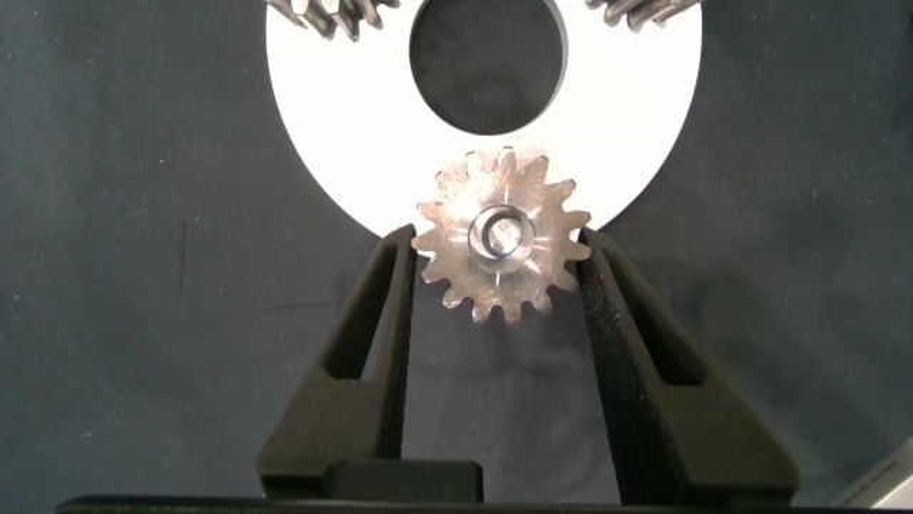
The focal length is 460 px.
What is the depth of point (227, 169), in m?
0.158
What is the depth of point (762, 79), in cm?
16.3
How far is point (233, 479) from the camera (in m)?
0.185
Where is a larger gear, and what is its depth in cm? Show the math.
Pixel: (500, 242)
Edge pixels: (414, 239), (569, 233)
Size in pixels = sqrt((569 - 414)**2 + (239 - 233)**2) = 155 px
Real size ~ 3.6 cm
Distance from the camera = focal length * real size / size in pixels = 460 * 3.6 / 155 = 10.7 cm
